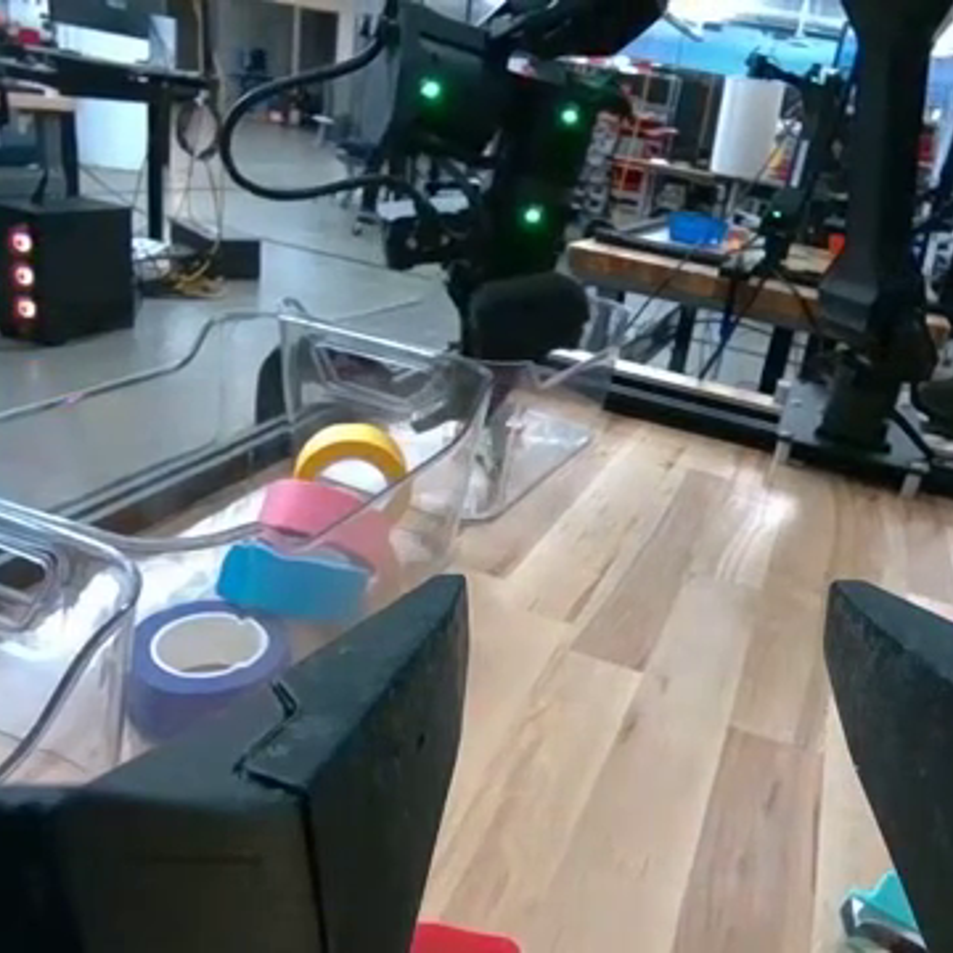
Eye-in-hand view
In image terms, is the needed movement of the purple tape roll located at (213, 649) to the left or to the right to align it with the gripper?
A: right
B: left
A
In terms of horizontal position, does the gripper sit left of the blue tape roll located at (308, 586)?
A: Yes
B: No
B
Would the gripper's fingertips pass the purple tape roll located at (213, 649) on a forward move of 100 millimeters?
A: Yes
B: No
B
